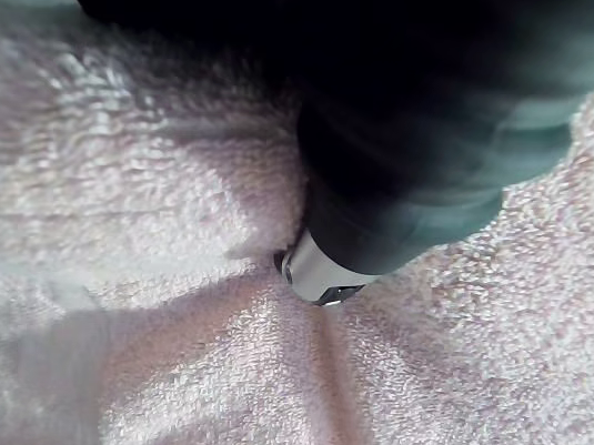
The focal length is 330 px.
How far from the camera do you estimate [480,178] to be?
0.200 feet

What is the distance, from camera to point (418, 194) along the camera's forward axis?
0.209 feet

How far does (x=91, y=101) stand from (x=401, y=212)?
8.4 centimetres

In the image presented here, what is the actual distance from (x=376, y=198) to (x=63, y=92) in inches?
2.91

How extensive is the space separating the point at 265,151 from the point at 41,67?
0.054 m

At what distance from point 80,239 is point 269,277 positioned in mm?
56

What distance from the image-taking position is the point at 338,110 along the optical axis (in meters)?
0.065

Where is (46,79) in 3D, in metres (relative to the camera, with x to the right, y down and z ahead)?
(-0.054, -0.031, 0.075)

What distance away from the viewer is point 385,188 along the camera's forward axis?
6.4cm

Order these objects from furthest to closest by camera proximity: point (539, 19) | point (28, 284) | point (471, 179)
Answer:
point (28, 284), point (471, 179), point (539, 19)

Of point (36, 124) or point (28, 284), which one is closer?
point (36, 124)

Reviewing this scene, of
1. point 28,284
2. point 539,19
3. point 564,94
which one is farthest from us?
point 28,284

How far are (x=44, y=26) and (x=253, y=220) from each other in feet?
0.200

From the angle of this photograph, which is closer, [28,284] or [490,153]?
[490,153]

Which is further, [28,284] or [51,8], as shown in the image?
[28,284]

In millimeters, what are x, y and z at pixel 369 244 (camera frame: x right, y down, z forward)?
(16, 5, 76)

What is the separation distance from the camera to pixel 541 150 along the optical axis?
0.069 metres

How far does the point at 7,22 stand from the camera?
71 millimetres

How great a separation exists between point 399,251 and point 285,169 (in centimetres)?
3.9

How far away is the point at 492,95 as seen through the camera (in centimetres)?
8.4

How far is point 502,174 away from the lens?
0.063 metres

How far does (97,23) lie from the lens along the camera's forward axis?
0.247ft

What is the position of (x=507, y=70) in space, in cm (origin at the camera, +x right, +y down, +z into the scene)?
(5.1, -3.7, 8.0)
